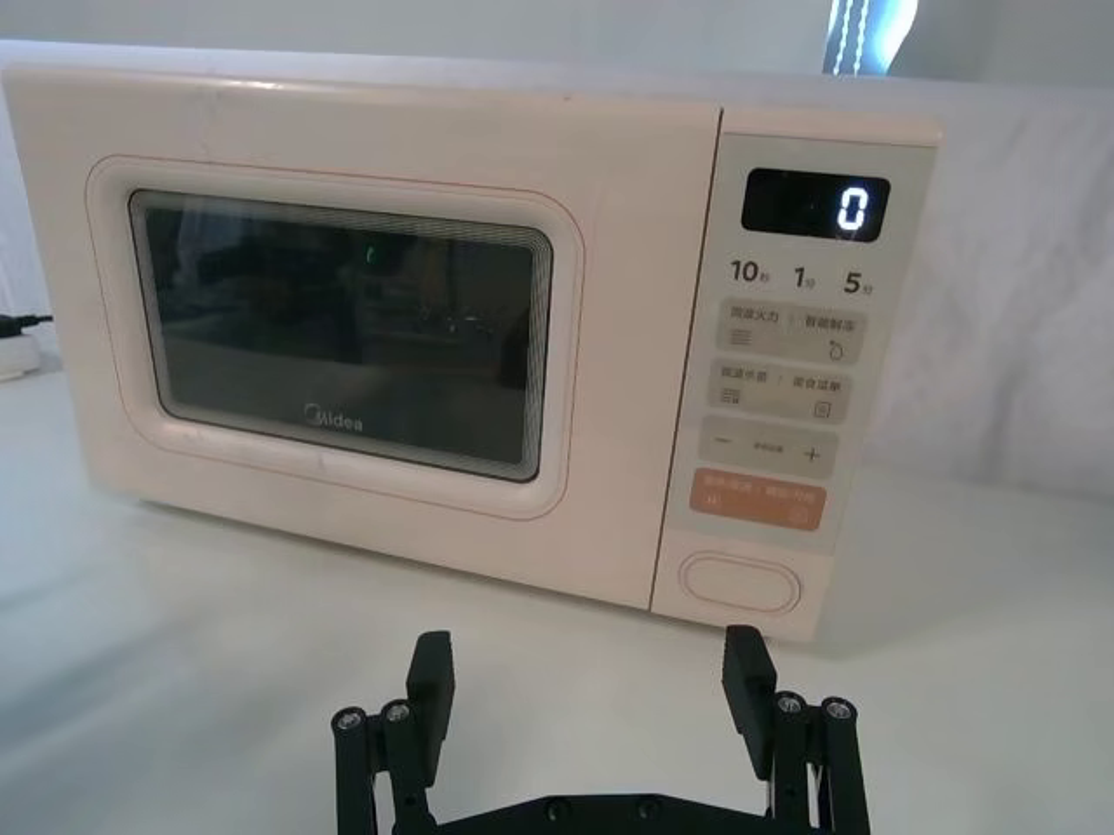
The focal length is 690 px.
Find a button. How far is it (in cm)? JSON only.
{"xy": [718, 578], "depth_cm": 33.1}
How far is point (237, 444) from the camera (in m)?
0.382
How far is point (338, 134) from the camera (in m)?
0.299
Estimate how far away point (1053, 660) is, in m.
0.357
